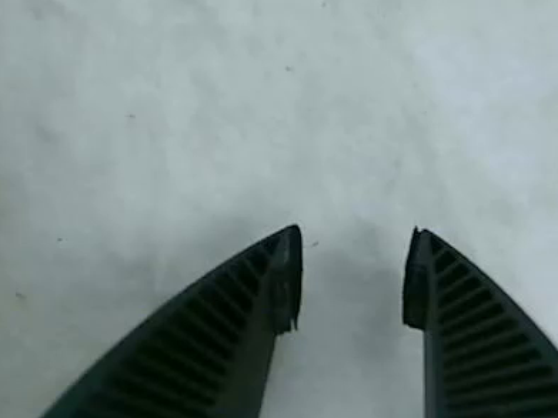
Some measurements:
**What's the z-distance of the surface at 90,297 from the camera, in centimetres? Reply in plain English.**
Measured from the camera, the surface at 90,297 is 15.1 centimetres away.

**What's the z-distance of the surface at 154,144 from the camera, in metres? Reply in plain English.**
The range from the camera to the surface at 154,144 is 0.150 metres.

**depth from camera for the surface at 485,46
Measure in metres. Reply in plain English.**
In this image, the depth of the surface at 485,46 is roughly 0.141 metres.

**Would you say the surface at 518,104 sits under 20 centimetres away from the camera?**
yep

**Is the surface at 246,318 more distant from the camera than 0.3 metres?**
nope

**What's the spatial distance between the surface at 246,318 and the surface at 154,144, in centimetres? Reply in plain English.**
Straight-line distance, the surface at 246,318 to the surface at 154,144: 5.7 centimetres.

